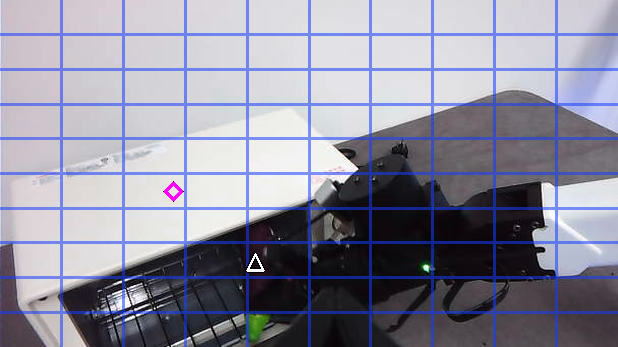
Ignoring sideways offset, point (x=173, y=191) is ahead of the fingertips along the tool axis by 38.5 centimeters.
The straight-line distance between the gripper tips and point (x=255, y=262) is 44.0 centimeters.
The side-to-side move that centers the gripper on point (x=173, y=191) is 17.9 centimeters left.
